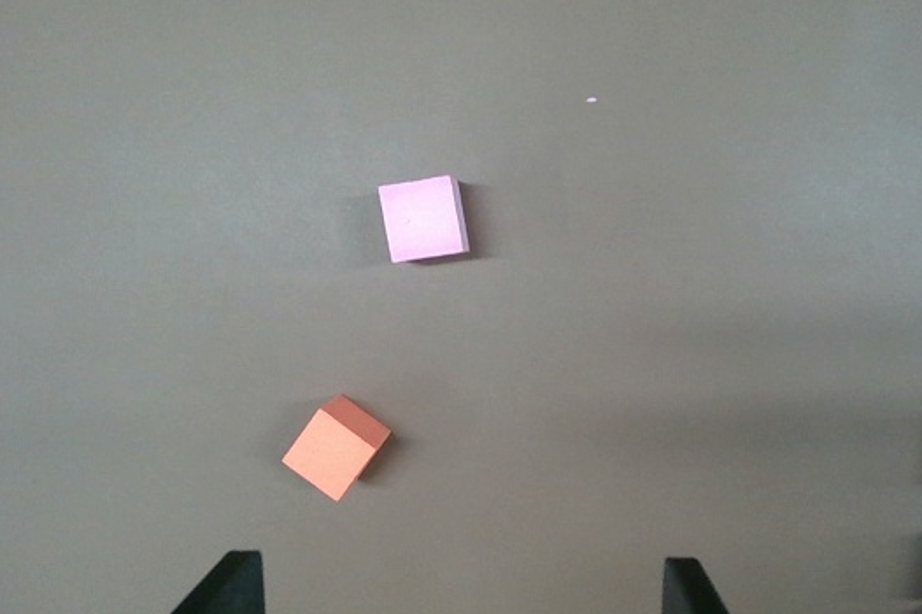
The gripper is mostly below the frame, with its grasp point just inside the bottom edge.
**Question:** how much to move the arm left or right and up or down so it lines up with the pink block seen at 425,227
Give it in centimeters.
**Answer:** 5.7 centimeters left, 11.6 centimeters up.

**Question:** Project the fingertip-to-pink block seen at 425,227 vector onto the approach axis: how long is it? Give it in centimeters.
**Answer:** 40.1 centimeters.

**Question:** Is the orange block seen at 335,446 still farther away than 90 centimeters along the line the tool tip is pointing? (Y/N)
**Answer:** N.

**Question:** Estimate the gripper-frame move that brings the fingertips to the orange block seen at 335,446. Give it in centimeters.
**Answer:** 13.6 centimeters left, 6.8 centimeters down, 40.9 centimeters forward.

